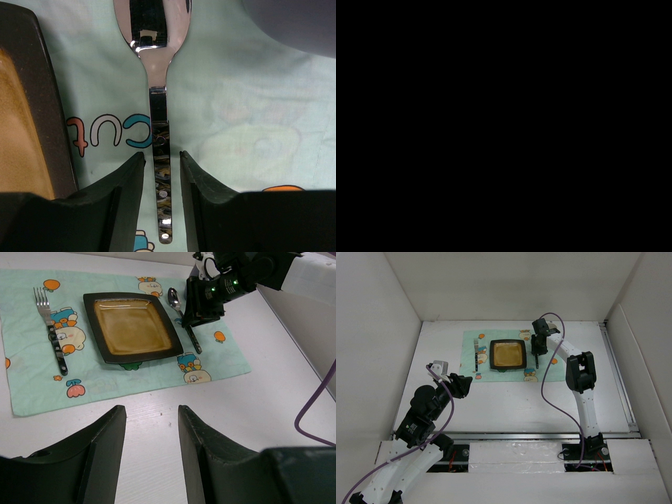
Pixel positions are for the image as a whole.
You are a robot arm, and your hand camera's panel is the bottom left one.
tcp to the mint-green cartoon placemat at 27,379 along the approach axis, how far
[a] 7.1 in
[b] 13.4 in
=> a
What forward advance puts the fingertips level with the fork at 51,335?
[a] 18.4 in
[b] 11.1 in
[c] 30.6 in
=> b
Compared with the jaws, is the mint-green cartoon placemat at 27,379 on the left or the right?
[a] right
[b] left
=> b
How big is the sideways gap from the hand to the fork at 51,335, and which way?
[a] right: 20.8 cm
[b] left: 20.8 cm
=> b
